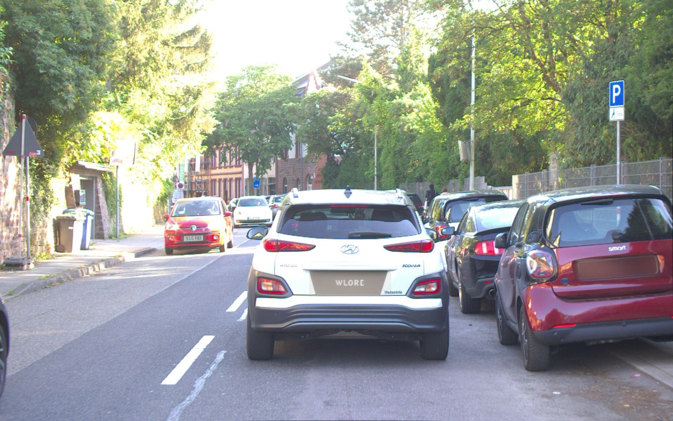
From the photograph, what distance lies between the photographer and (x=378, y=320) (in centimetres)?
991

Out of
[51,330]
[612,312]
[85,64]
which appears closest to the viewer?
[612,312]

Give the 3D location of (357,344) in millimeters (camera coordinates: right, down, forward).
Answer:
(207, 1244, 10863)

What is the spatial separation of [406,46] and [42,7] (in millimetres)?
52183

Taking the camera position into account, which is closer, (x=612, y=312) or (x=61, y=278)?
(x=612, y=312)

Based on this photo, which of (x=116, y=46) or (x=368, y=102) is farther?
(x=368, y=102)

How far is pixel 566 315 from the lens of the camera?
32.9 ft

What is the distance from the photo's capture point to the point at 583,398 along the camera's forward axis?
9.14 meters

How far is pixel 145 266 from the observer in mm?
26389

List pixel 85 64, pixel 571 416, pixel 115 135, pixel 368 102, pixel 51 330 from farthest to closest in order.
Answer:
pixel 368 102
pixel 115 135
pixel 85 64
pixel 51 330
pixel 571 416

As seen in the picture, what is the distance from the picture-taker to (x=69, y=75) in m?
25.2

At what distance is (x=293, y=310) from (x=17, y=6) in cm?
1664

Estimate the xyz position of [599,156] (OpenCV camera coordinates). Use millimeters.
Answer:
(5551, -1042, 25178)

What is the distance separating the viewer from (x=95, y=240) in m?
31.5

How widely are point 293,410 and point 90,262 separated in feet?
59.4

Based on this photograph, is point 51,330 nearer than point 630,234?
No

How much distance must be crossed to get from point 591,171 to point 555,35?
19.7 ft

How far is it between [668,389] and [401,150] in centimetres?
5955

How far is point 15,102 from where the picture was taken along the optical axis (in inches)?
941

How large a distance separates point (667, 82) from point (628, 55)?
19.0ft

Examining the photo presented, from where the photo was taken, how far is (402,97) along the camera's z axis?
219 feet

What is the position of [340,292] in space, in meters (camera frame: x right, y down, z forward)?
(0.05, 0.71, 9.95)

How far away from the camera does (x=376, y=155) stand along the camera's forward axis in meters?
79.0
